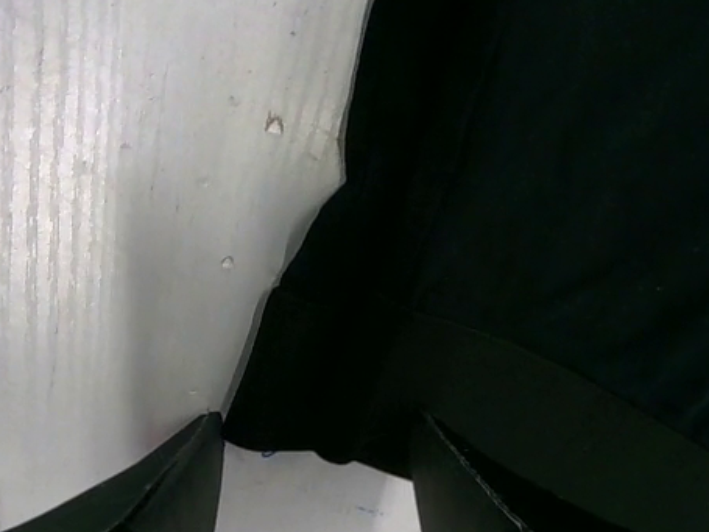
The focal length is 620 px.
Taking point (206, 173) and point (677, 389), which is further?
point (677, 389)

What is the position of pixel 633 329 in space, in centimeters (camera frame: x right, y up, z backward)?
(7.2, -1.7, -16.1)

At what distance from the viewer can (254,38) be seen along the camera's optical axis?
128mm

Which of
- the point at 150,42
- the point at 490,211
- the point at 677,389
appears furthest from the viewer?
the point at 677,389

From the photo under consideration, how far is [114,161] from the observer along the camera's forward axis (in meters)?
0.13

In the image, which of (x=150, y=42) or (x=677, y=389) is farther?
(x=677, y=389)

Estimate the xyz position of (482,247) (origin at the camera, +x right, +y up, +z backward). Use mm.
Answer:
(30, 4, -147)

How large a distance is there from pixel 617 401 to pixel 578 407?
11 millimetres

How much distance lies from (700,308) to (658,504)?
2.36 inches

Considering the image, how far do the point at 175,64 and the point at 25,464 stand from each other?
0.10 m

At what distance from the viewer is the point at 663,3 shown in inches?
5.51

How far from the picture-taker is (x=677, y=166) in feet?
0.49

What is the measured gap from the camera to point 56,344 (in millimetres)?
135

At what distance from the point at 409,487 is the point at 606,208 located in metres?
0.09

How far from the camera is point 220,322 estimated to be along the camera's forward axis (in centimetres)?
14.3

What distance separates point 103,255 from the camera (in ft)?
0.43

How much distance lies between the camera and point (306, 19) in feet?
0.43

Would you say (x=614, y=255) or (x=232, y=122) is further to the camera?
(x=614, y=255)

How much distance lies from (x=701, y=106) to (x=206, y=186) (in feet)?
0.38

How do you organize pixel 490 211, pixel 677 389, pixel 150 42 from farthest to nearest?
pixel 677 389, pixel 490 211, pixel 150 42

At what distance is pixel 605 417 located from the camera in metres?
0.17

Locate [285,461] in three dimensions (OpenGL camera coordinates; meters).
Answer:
(-0.018, -0.051, -0.157)

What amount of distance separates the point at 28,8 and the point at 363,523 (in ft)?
0.48
